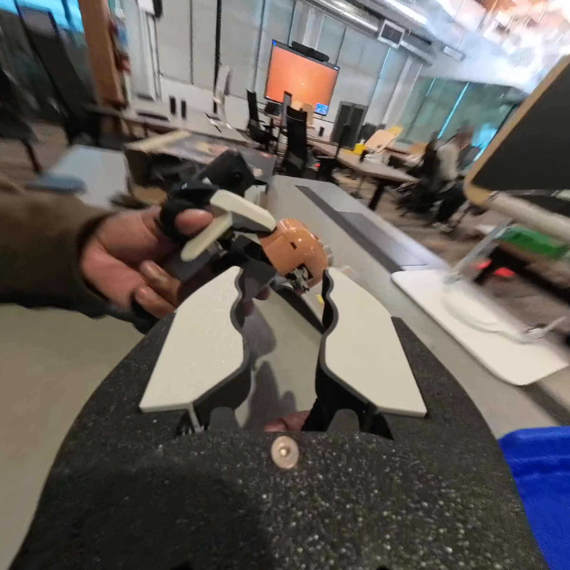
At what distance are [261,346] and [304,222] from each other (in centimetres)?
35.8

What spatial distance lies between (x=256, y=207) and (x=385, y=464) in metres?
0.149

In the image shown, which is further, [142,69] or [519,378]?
[142,69]

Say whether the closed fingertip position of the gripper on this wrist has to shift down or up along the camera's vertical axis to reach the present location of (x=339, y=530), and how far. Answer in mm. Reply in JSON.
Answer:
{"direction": "down", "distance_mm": 50}

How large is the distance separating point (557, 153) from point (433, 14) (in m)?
6.312

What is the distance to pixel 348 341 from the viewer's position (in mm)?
82

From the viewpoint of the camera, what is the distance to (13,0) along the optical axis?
4.903 feet

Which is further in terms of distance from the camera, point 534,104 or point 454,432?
point 534,104

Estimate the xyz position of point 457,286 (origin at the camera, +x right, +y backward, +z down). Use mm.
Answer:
(323, -447, 2)

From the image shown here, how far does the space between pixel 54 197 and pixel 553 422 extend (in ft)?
1.796

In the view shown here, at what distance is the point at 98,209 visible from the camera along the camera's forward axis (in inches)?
8.47

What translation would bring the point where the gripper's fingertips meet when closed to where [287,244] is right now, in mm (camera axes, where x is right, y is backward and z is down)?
(2, -1, -17)

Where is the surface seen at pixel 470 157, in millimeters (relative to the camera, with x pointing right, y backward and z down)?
(3016, -3890, -2069)

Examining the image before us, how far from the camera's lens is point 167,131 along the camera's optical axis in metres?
1.491

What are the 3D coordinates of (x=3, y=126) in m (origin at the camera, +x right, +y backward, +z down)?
(-0.393, -0.333, -0.221)

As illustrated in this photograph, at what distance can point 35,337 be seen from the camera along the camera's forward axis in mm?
207

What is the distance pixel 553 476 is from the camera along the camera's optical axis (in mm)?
182

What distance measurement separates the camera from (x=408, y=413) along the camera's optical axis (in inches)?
2.44

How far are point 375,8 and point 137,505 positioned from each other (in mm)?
6750

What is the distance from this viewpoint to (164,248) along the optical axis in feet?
0.681

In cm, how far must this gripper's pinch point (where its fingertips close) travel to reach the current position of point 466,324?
35.3

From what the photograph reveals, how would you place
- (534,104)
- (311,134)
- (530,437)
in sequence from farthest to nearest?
(311,134), (534,104), (530,437)

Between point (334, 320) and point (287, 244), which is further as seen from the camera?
point (287, 244)

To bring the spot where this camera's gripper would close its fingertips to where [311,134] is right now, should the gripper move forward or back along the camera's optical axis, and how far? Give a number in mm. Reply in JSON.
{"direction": "forward", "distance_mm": 3230}

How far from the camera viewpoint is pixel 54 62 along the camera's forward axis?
1.466m

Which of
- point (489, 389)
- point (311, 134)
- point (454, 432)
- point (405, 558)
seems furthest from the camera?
point (311, 134)

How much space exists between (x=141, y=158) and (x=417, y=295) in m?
0.557
